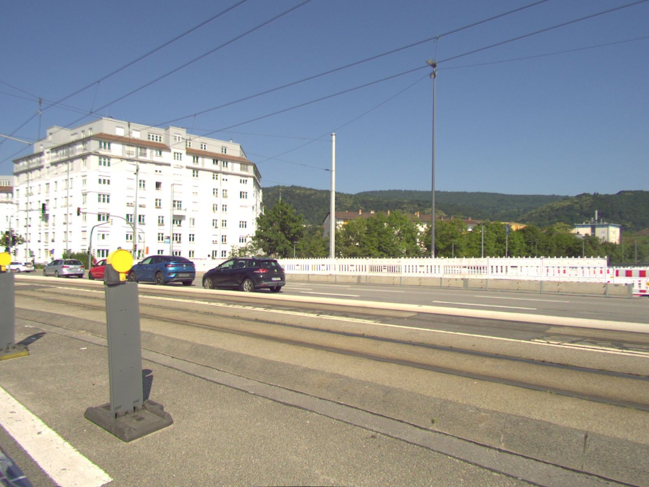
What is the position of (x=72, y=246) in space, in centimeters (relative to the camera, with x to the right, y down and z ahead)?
(-4033, 45, 6307)

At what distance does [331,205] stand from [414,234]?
52.7 metres

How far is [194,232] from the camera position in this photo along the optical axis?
71466 millimetres

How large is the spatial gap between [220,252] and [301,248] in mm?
21416

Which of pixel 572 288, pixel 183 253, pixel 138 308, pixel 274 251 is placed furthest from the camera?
pixel 183 253

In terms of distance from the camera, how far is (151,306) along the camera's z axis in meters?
10.3

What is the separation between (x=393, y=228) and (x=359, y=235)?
13689mm

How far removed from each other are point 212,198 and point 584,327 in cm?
7155

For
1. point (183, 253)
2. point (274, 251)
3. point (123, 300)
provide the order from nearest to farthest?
point (123, 300), point (274, 251), point (183, 253)

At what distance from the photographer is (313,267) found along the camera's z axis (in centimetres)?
2523

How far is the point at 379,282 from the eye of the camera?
2195 centimetres

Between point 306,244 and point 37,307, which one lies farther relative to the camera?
point 306,244

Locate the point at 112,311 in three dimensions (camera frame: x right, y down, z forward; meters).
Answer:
(-5.00, 1.56, 9.32)

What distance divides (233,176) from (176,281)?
195 feet

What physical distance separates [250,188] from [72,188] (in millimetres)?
30546

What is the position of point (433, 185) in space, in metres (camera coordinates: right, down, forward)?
(6.27, -3.23, 23.57)

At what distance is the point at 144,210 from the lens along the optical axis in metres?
65.7

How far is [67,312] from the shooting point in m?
9.16

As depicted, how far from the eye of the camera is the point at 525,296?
16.2 metres

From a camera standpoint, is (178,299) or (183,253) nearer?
(178,299)

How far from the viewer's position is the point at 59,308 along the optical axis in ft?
33.0

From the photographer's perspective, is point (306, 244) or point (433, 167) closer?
point (433, 167)

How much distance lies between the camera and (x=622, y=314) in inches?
413
